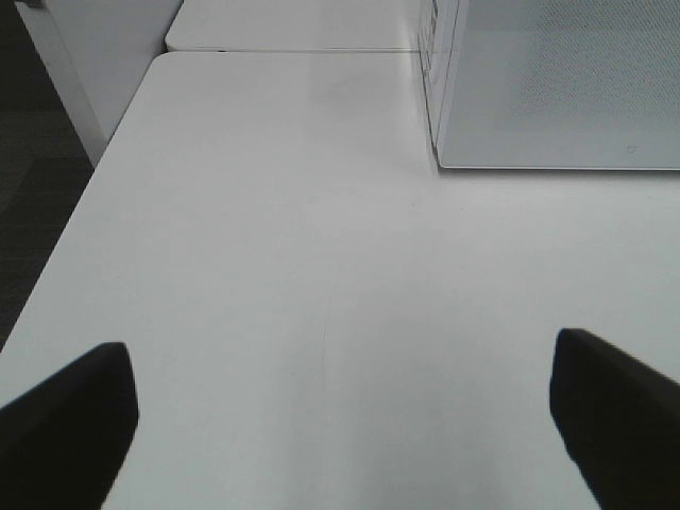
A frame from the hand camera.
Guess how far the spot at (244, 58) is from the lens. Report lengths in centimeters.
69.8

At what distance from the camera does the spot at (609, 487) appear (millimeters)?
100

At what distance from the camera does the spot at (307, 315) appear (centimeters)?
42.3

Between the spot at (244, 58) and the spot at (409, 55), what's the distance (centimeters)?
21.7

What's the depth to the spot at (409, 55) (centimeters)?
69.2

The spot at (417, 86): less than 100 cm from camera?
yes

